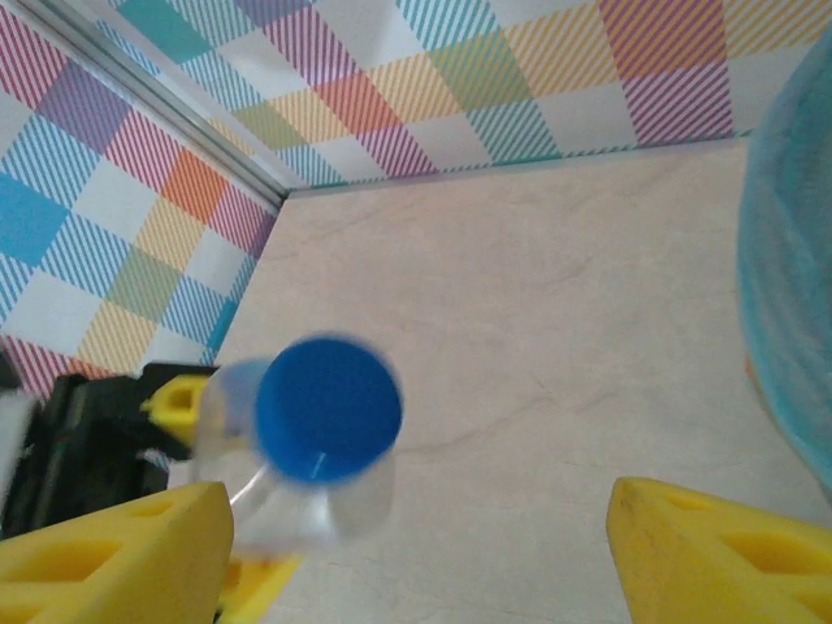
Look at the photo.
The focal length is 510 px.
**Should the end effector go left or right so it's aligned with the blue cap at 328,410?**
left

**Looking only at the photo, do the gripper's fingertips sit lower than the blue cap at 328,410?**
yes

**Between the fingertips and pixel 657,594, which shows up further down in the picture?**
pixel 657,594

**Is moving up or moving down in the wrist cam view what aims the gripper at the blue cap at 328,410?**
up

